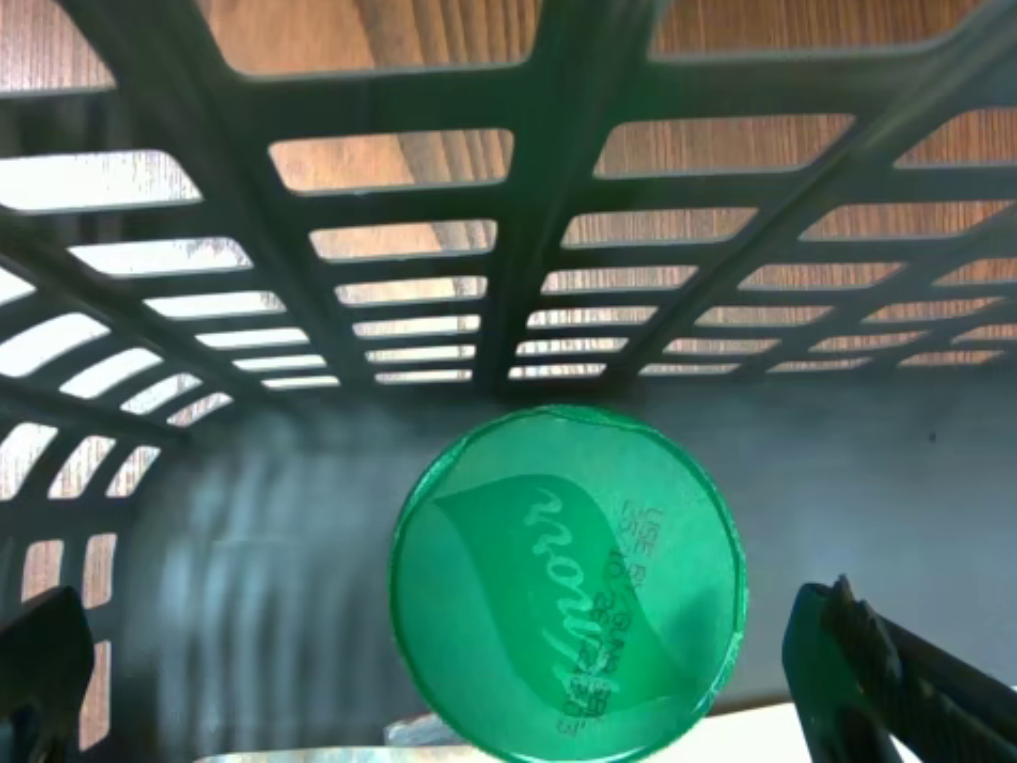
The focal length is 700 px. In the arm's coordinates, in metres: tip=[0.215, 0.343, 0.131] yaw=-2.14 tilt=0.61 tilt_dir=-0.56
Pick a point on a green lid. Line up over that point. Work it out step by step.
Green lid: pixel (571, 584)
Going straight down, the gripper lands at: (436, 591)
Offset right in the image ≈ 0.024 m
Offset up in the image ≈ 0.003 m
Image right, in the arm's axes = (cos(yaw), sin(yaw)) = (cos(-2.14), sin(-2.14)) = (-0.539, -0.842)
Image up, in the arm's axes = (-sin(yaw), cos(yaw)) = (0.842, -0.539)
Move = offset right × image right + offset up × image up = 0.024 × (-0.539, -0.842) + 0.003 × (0.842, -0.539) = (-0.010, -0.022) m
New position = tip + move = (0.215, 0.343) + (-0.010, -0.022) = (0.205, 0.321) m
Length of the move = √((-0.010)² + (-0.022)²) = 0.024 m
Already lined up (within 0.02 m)? 0.024 ≥ 0.02, so no
